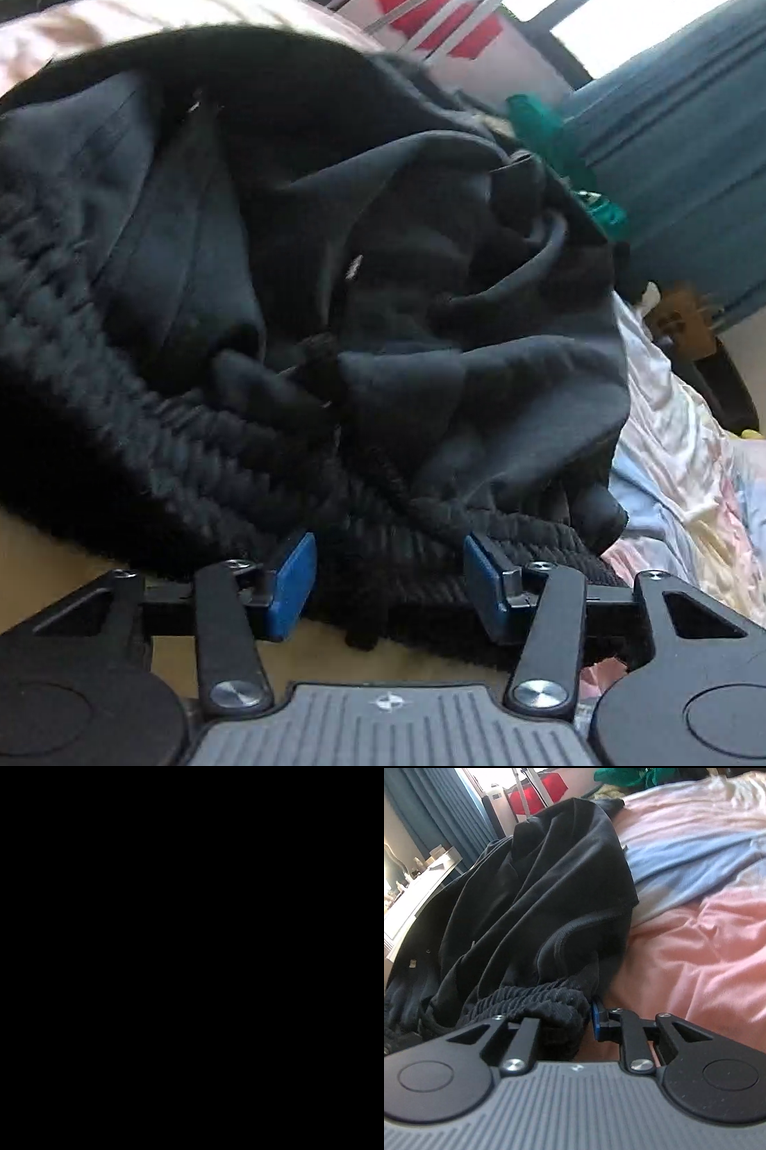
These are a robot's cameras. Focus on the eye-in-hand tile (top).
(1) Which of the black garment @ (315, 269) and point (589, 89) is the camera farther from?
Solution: Point (589, 89).
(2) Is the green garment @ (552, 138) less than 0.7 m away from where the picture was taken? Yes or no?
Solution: No.
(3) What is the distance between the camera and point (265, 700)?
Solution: 0.06 m.
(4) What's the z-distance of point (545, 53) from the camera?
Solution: 1.70 m.
